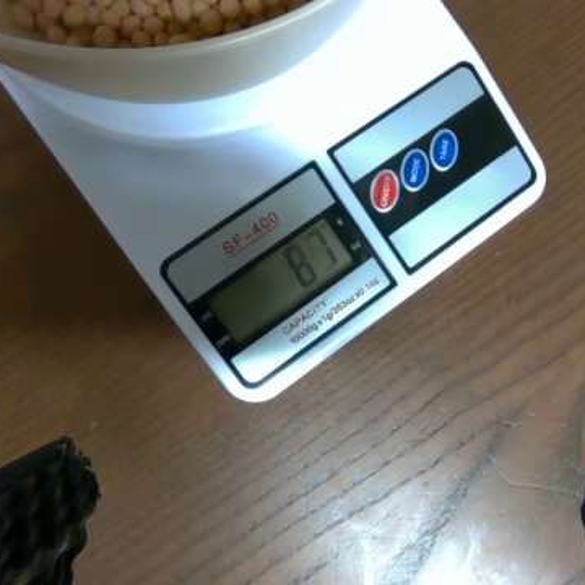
Q1. Determine if the end effector, advanced 10 in along its pointing direction, would still be short of the scale at (470, 195).
A1. No.

Q2. Which way to the scale at (470, 195) from the tool tip, left or right?
A2. right

Q3. How far up or down in the gripper frame must the TCP shift to be aligned with the scale at (470, 195), in inches? Positive means down.
A3. -0.6

